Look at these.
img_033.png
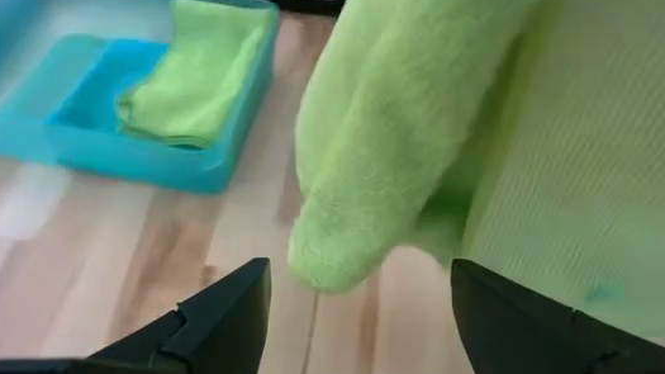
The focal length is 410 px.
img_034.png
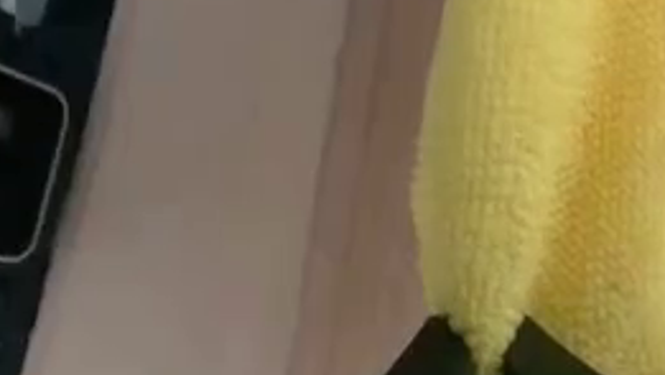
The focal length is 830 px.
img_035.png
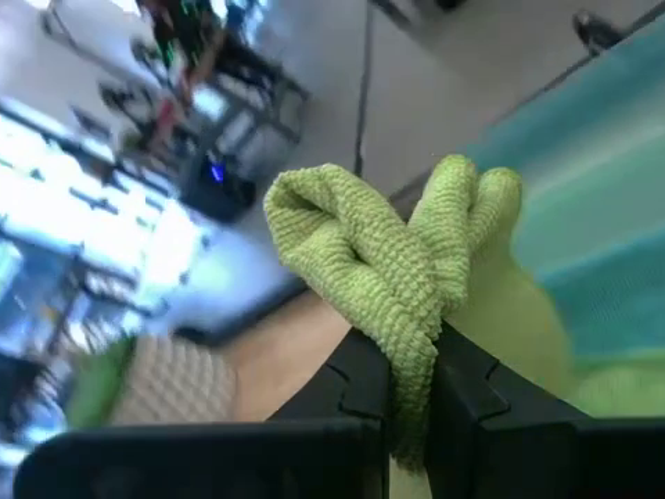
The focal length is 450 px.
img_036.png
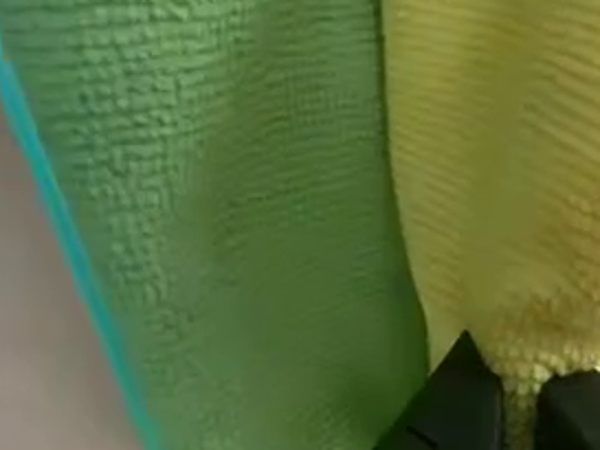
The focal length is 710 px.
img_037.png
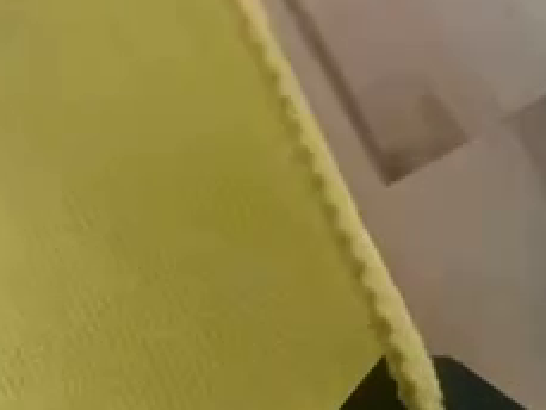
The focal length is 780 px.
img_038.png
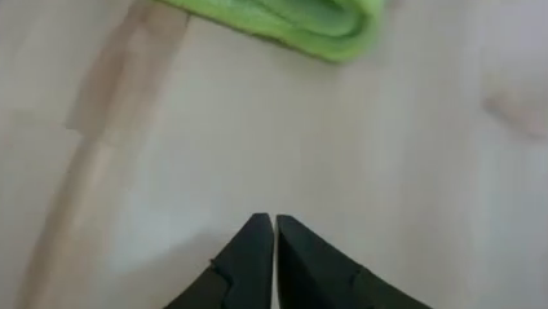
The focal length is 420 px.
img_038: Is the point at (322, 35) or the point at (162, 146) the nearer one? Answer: the point at (162, 146)
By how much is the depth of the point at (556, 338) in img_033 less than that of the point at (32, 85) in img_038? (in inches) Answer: 2 inches
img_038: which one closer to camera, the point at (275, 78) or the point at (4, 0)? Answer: the point at (4, 0)
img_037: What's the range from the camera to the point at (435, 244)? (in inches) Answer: ~6 inches
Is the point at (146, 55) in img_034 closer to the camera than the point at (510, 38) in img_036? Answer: no
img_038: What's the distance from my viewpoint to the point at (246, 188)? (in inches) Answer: ~5 inches
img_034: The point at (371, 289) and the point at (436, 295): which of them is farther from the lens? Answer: the point at (371, 289)
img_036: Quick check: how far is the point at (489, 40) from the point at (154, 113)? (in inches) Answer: ~2 inches
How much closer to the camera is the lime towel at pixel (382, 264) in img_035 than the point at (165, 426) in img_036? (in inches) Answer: 1 inch
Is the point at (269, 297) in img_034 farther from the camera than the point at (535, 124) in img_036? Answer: yes
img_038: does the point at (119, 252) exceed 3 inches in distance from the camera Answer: yes
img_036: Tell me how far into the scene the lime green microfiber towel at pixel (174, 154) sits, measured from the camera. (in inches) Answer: ~4 inches
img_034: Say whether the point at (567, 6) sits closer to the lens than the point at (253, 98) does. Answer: yes
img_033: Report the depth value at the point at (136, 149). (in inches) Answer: ~12 inches
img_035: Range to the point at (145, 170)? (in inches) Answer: ~153 inches
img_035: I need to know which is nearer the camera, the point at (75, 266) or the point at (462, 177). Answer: the point at (462, 177)
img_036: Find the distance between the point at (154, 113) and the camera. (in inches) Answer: ~4 inches
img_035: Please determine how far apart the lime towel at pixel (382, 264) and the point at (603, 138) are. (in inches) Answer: ~10 inches
